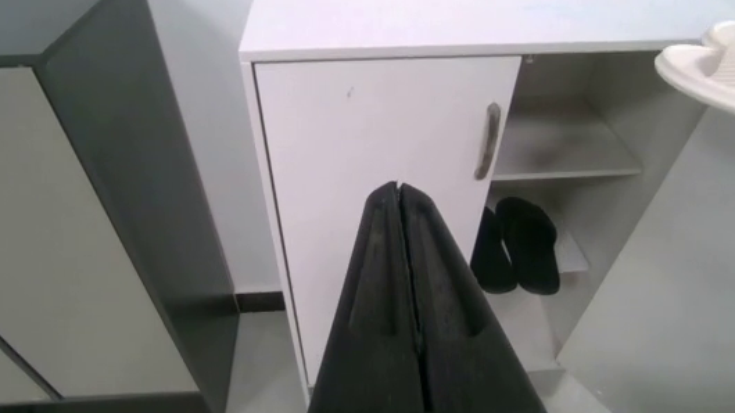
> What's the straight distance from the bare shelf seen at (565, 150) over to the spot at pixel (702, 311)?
It comes to 0.253 metres.
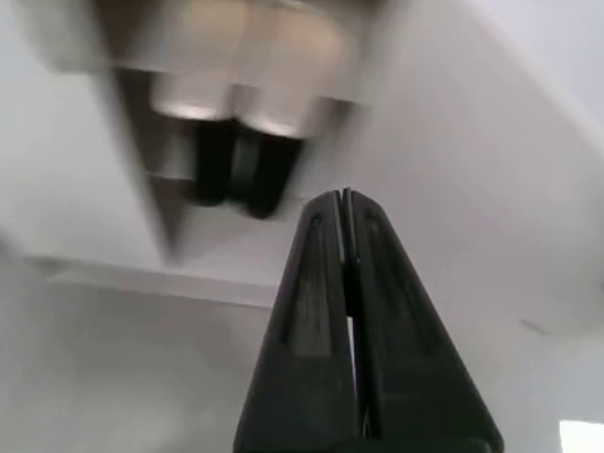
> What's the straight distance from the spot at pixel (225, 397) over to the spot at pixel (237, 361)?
It comes to 0.069 metres.
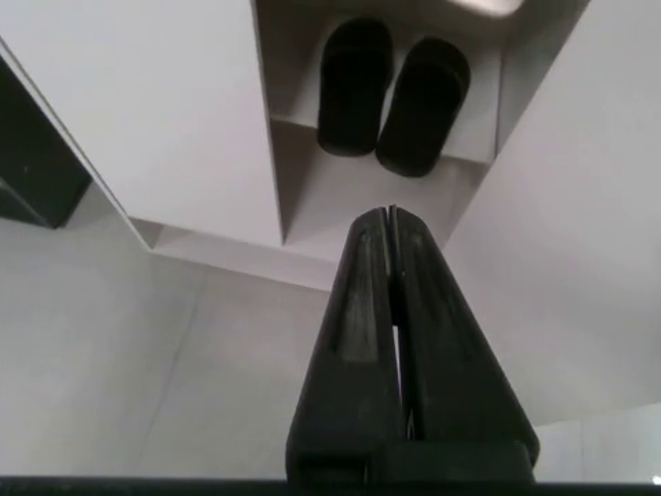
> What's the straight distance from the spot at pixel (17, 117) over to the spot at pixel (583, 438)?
It comes to 1.057 metres.
